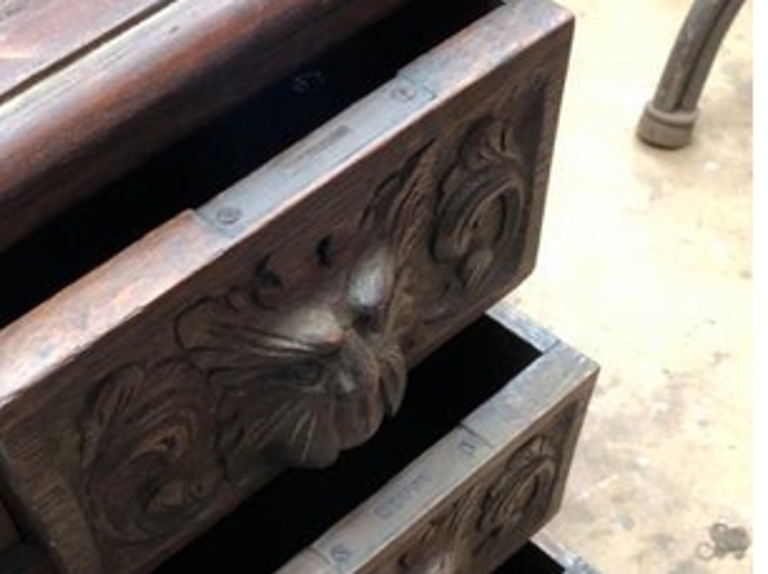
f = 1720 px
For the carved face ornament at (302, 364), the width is 8.9 cm.
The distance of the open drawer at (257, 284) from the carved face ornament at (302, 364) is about 5.0 cm.
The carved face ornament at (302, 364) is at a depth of 74.3 cm.
